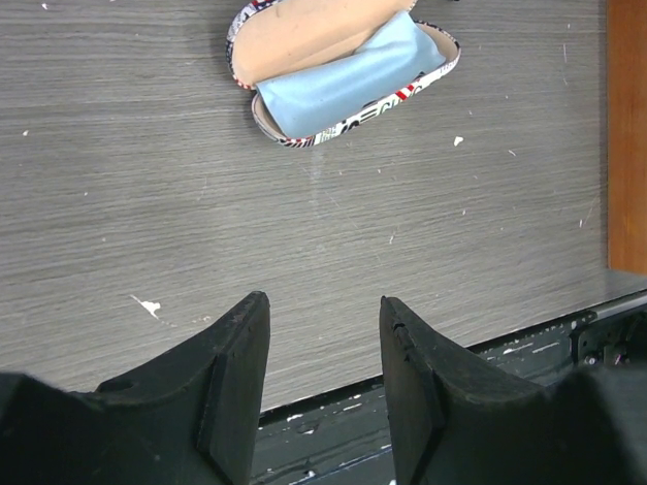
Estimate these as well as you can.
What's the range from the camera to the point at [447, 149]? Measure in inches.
That's 15.0 inches.
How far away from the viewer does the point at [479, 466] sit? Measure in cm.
It's 5.7 centimetres away.
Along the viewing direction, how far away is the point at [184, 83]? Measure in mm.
It's 291 millimetres away.
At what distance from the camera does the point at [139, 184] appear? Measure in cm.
Around 28.8 centimetres.
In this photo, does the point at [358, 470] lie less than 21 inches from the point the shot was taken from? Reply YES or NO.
YES.
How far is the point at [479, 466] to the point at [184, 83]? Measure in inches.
About 11.5 inches.
